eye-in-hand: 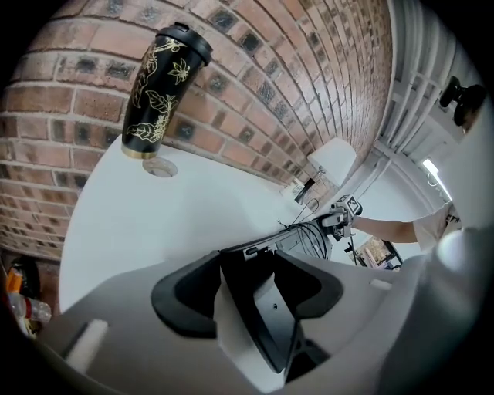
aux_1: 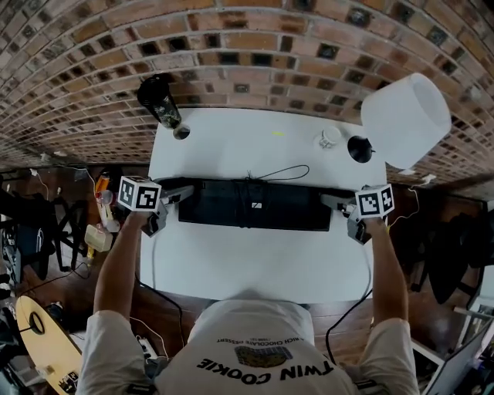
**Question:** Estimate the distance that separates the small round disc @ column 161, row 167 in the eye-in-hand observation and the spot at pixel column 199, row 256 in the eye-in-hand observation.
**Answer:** about 154 mm

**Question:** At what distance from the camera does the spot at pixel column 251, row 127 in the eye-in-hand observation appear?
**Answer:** about 300 mm

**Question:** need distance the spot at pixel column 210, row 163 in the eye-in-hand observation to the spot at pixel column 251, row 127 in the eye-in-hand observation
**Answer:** about 152 mm

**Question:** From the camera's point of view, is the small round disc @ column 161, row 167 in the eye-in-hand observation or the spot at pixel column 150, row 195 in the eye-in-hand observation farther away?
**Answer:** the small round disc @ column 161, row 167 in the eye-in-hand observation

